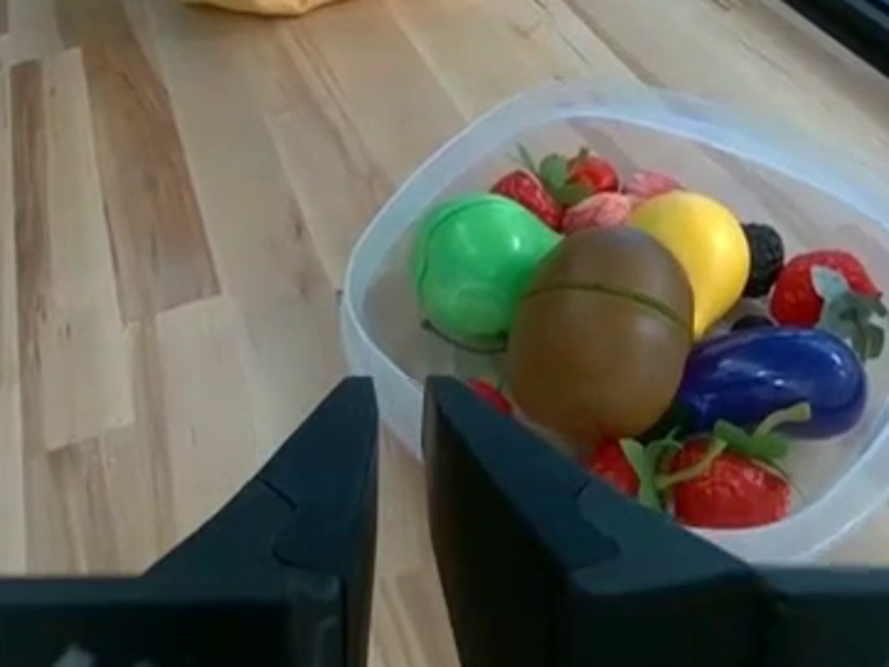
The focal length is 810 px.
[request] Ignore everything else; how wide is the brown toy fruit at pixel (599, 333)? No need to be exact. Tell me briefly.
[reply] The physical width of the brown toy fruit at pixel (599, 333) comes out to 5 cm.
[request] How much distance separates the camera from the tupperware at pixel (737, 158)? No need to be exact. Tell me briefly.
[reply] Looking through the camera, the tupperware at pixel (737, 158) is about 30 cm away.
[request] Can you tell how far the brown toy fruit at pixel (599, 333) is from the camera? No need to be exact. Tell me briefly.
[reply] In camera coordinates, the brown toy fruit at pixel (599, 333) has a depth of 22 cm.
